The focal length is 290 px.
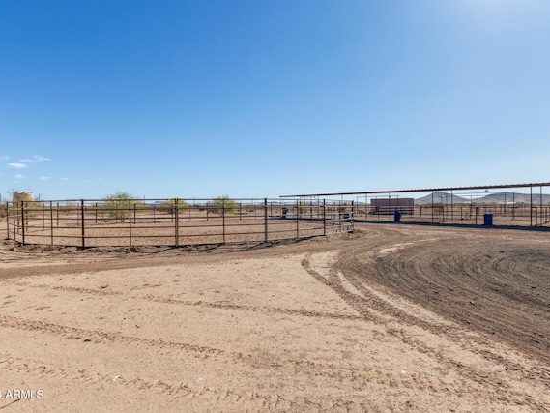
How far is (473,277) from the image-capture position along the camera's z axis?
6716 mm

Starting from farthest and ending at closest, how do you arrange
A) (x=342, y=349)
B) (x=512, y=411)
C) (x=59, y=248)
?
(x=59, y=248) → (x=342, y=349) → (x=512, y=411)

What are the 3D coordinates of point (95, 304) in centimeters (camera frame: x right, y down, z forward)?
(-314, 172, 522)

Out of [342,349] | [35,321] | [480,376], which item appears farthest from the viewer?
[35,321]

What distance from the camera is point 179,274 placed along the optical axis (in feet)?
23.9

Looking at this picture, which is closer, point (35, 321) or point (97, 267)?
point (35, 321)

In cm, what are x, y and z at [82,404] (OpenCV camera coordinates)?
(-165, 170, 256)

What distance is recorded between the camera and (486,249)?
33.8 feet

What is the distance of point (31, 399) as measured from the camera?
266 cm

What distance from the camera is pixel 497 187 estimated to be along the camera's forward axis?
23.1 m

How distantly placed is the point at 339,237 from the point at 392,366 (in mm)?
11650

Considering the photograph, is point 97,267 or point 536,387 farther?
point 97,267

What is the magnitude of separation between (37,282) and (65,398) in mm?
5269

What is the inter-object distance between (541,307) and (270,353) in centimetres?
467

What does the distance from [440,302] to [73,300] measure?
21.6 ft

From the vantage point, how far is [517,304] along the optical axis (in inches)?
191

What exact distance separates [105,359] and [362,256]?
25.9 feet

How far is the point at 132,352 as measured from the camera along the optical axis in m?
3.46

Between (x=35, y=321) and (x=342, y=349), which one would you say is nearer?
(x=342, y=349)

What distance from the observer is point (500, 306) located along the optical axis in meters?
4.79

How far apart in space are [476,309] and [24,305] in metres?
7.60

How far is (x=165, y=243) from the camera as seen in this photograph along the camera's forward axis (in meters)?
12.4

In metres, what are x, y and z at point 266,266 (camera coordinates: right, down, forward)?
(-0.23, 1.69, 8.21)
